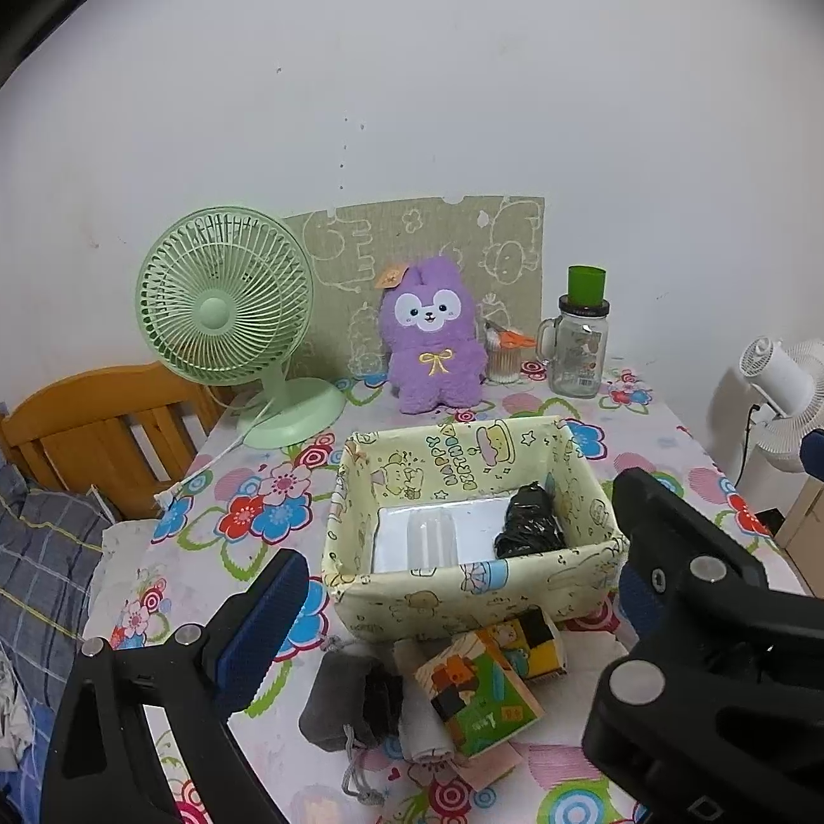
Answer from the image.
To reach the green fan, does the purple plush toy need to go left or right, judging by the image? left
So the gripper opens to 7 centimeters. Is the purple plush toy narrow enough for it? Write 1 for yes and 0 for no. 0
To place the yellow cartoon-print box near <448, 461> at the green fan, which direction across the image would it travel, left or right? left
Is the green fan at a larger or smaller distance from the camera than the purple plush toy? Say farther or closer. closer
